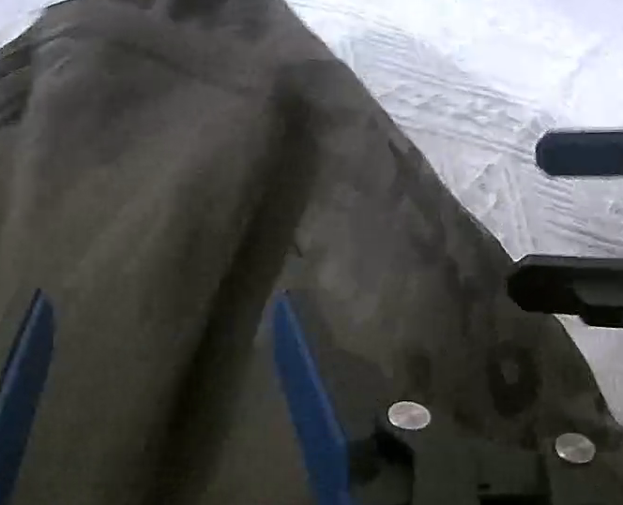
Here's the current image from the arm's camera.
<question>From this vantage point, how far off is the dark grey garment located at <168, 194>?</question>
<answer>About 16.5 cm</answer>
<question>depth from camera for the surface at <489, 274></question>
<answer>About 18.1 cm</answer>
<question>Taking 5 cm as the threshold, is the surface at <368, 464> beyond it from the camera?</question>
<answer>Yes</answer>
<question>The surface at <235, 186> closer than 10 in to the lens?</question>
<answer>Yes</answer>
